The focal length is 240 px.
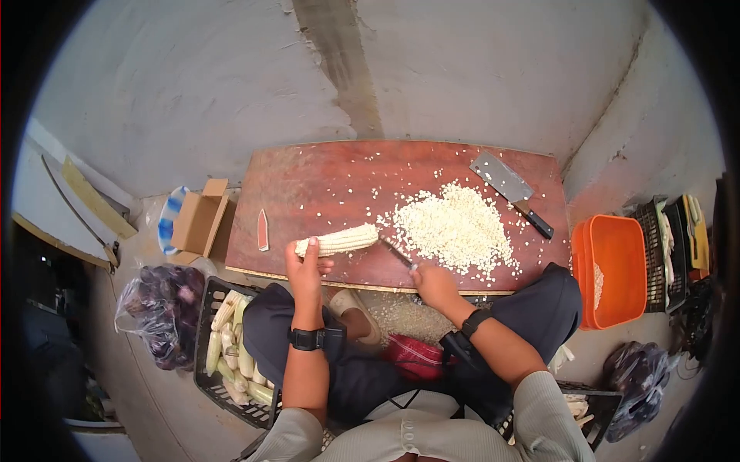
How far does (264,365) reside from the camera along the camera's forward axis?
366mm

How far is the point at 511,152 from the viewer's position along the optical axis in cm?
56.4

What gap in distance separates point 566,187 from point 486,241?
1.443 ft

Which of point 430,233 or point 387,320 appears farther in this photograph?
point 387,320

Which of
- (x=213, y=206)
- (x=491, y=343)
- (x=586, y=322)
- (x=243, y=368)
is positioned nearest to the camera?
(x=491, y=343)

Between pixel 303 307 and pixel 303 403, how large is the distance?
173 mm

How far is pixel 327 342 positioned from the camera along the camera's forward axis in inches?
13.61

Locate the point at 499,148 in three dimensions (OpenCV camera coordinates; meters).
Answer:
(0.371, -0.240, 0.573)

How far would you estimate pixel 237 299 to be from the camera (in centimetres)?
71.5

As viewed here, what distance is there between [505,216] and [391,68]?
444 mm

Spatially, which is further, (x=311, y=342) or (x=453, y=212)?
(x=453, y=212)

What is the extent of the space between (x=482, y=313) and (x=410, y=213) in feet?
0.933

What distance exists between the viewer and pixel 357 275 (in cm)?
54.3

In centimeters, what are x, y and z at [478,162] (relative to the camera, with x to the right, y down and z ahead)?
(29.2, -18.9, 56.7)

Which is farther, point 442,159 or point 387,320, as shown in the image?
point 387,320

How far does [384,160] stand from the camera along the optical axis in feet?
1.989

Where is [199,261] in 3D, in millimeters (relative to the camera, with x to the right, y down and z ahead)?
(-825, 139, 916)

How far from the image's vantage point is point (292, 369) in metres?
0.332

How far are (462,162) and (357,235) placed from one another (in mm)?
361

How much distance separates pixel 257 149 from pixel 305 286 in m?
0.587

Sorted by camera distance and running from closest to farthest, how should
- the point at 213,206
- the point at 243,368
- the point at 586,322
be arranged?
1. the point at 586,322
2. the point at 243,368
3. the point at 213,206

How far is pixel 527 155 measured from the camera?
21.79 inches

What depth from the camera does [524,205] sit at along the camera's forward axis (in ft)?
1.679
